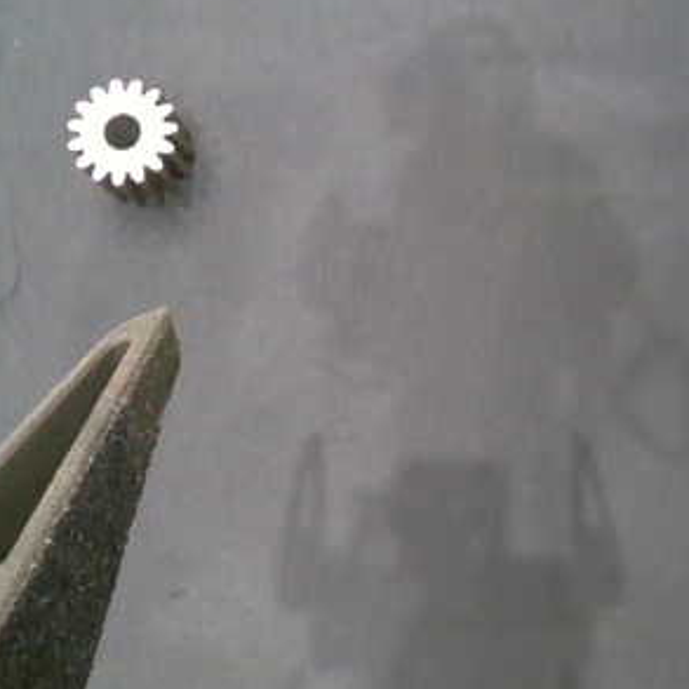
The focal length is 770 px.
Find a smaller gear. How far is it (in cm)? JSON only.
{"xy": [132, 144], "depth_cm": 30.0}
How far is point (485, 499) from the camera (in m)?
0.299
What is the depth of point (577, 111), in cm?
31.5
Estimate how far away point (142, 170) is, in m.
0.288
